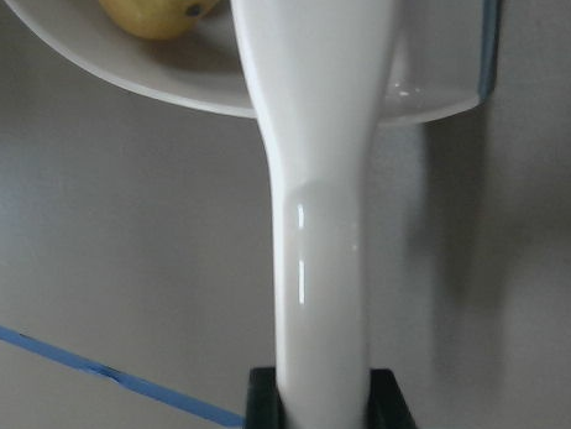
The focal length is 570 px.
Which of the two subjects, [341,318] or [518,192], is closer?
[341,318]

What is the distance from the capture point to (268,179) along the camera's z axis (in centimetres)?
23.7

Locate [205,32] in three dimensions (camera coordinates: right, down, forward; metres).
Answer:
(-0.031, -0.071, 0.219)

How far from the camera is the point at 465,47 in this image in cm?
18.9

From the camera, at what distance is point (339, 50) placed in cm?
13.1

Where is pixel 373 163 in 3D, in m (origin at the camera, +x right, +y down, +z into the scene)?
(0.033, -0.019, 0.216)

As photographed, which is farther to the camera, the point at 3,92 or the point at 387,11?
the point at 3,92

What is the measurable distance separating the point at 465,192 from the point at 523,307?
0.154 ft

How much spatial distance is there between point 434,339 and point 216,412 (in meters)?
0.123

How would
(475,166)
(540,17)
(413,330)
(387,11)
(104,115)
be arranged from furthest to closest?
(104,115) → (413,330) → (475,166) → (540,17) → (387,11)

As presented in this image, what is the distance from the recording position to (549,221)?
19.5 centimetres

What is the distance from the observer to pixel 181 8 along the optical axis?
189 mm

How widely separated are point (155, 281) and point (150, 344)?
0.037 meters

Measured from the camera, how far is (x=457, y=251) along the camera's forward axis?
212 mm

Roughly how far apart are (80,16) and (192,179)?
0.084 meters

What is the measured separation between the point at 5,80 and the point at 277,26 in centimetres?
21.0

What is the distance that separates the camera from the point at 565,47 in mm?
177

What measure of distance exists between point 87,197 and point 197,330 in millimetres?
86

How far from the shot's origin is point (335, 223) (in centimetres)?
13.6

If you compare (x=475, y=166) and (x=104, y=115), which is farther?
(x=104, y=115)

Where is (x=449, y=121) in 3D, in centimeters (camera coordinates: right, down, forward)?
(5.7, -3.3, 19.9)

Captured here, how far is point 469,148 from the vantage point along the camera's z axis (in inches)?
7.85

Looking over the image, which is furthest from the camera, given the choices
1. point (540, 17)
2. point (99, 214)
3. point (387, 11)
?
point (99, 214)
